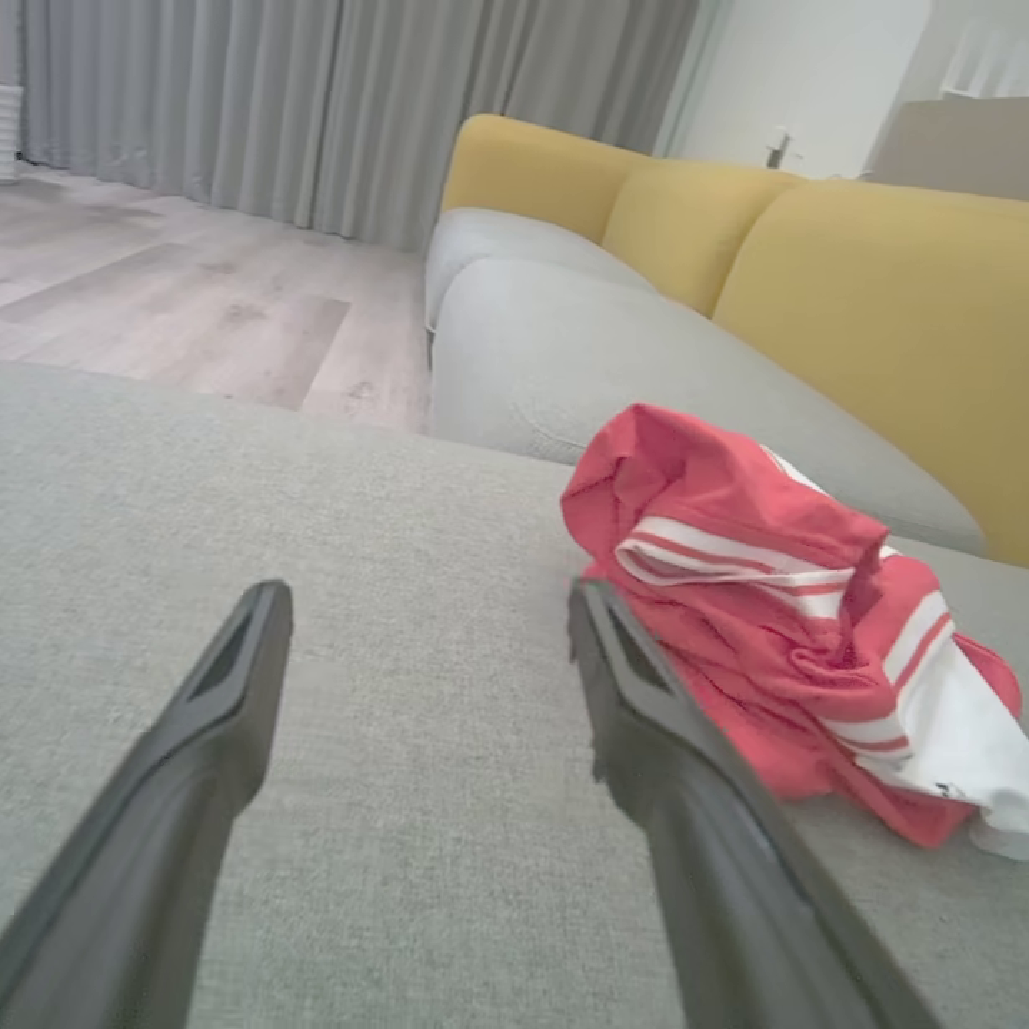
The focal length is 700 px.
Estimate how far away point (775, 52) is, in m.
2.306
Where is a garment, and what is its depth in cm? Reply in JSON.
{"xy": [861, 702], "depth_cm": 21.7}
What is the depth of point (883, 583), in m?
0.278
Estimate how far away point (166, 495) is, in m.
0.329
